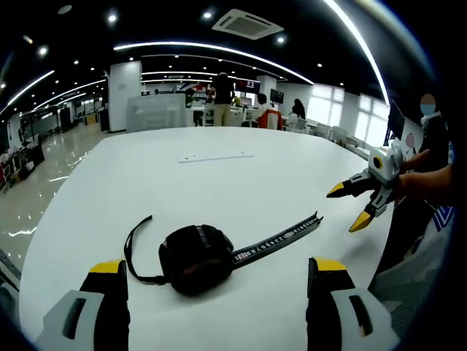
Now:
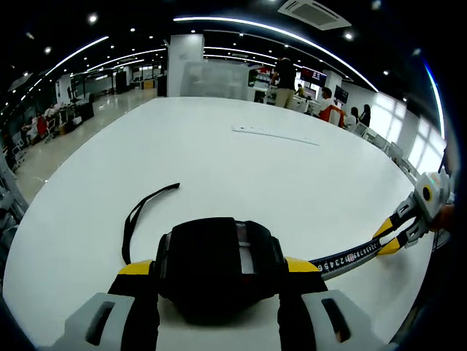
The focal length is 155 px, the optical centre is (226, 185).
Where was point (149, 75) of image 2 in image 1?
[91, 109]
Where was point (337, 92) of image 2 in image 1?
[272, 95]
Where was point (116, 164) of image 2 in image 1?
[95, 208]
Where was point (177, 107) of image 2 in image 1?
[125, 146]
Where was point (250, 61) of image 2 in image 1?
[186, 81]
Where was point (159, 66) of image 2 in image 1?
[100, 99]
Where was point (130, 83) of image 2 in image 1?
[74, 120]
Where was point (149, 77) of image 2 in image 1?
[91, 111]
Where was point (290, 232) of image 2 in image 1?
[238, 228]
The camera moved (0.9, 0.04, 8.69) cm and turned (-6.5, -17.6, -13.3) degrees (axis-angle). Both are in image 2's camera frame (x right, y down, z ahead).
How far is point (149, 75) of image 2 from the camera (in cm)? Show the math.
In image 1: (91, 109)
Lens distortion: too large to triangulate
Depth by eye: about 396.3 cm
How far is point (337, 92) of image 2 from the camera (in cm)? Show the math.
In image 1: (272, 95)
Lens distortion: too large to triangulate
Depth by eye: about 350.1 cm
